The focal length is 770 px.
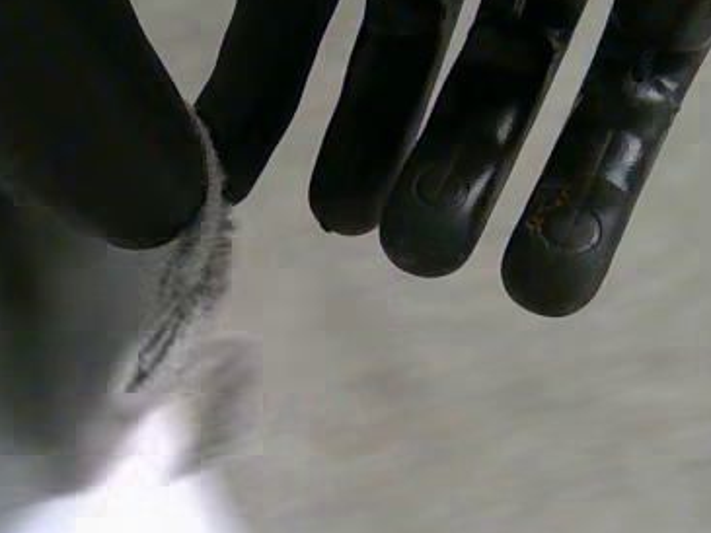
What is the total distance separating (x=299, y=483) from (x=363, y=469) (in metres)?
0.051

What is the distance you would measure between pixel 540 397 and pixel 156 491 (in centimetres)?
28.0

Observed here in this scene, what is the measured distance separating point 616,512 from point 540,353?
128 mm

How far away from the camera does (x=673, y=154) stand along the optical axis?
54.5cm

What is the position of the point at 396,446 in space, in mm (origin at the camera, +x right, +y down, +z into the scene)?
(30, 135, 572)

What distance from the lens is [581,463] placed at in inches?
21.93

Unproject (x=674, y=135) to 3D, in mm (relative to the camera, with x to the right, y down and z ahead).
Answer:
(221, -91, 544)

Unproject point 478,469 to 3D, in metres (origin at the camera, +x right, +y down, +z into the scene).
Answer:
(0.090, 0.150, 0.565)

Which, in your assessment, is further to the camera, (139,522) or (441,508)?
(441,508)

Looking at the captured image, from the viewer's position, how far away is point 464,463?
1.858 ft

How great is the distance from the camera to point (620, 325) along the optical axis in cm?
55.1

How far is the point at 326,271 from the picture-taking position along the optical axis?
57.4cm

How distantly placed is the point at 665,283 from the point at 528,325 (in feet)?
0.322

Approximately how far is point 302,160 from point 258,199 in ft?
0.146

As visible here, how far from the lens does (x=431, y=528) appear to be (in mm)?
571

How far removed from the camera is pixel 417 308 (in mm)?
567

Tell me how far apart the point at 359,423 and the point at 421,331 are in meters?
0.084

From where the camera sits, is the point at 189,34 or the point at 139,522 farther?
the point at 189,34

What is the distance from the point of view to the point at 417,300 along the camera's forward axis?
0.567 metres

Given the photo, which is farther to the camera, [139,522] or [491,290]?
[491,290]

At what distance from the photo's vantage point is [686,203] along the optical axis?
0.545m
